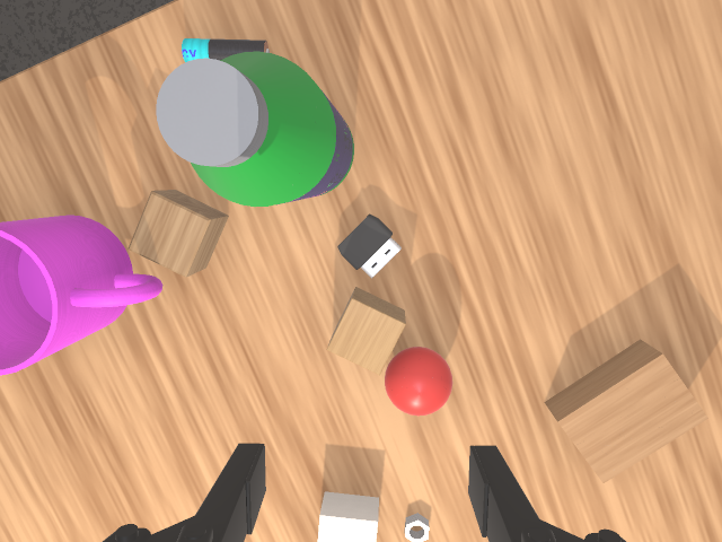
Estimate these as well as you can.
(1) What is the Euclidean distance between the block at (177, 232) and the nut at (417, 534)?
Solution: around 26.2 cm
(2) What's the z-distance of the bottle at (236, 125) from the camera?
Solution: around 15.6 cm
(3) Let me check the distance from the bottle at (236, 125) to the cube at (368, 331).
Solution: around 18.9 cm
(4) What depth does the camera see the mug at (68, 273) at?
Solution: around 29.3 cm
(5) How far does the camera sit from the cube at (368, 331)?
Solution: around 32.4 cm
(6) Under 60 cm from the camera, the nut at (417, 534)?
Solution: yes
(7) I'd like the distance from the camera to the block at (177, 232).
Solution: around 31.7 cm
